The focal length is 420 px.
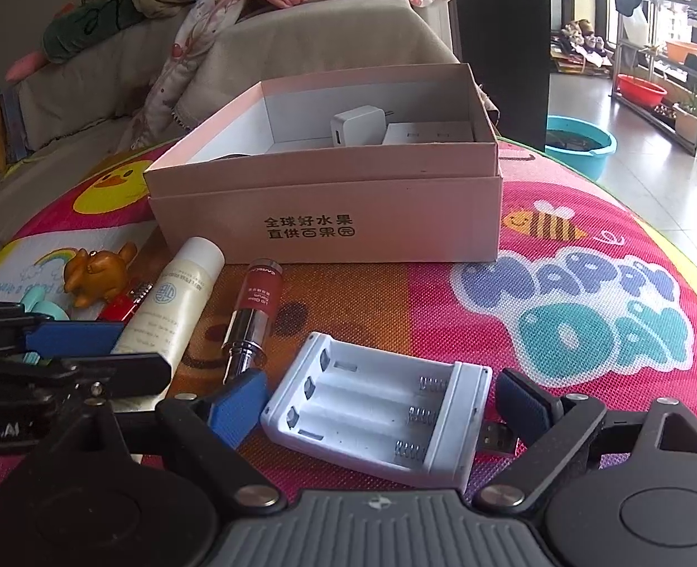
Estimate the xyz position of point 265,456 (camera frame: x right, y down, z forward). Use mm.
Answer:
(-33, 67, 152)

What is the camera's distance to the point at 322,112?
36.7 cm

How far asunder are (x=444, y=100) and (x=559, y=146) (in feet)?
4.062

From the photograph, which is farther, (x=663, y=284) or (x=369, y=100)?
(x=369, y=100)

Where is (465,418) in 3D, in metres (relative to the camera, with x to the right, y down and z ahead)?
(0.039, 0.046, 0.132)

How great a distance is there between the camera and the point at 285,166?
20.2 cm

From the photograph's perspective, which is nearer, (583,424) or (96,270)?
(583,424)

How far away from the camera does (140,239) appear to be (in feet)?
0.983

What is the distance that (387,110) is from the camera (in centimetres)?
35.4

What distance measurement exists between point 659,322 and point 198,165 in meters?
0.259

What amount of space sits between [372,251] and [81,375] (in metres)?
0.156

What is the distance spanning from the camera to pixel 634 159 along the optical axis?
1.435m

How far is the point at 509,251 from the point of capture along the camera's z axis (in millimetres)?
221

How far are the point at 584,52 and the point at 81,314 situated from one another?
3460mm

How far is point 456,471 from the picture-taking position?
0.392ft

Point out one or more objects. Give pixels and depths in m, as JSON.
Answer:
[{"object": "white battery holder", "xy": [379, 411], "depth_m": 0.150}]

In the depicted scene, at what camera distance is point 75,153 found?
84.2cm

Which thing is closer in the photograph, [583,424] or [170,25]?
[583,424]
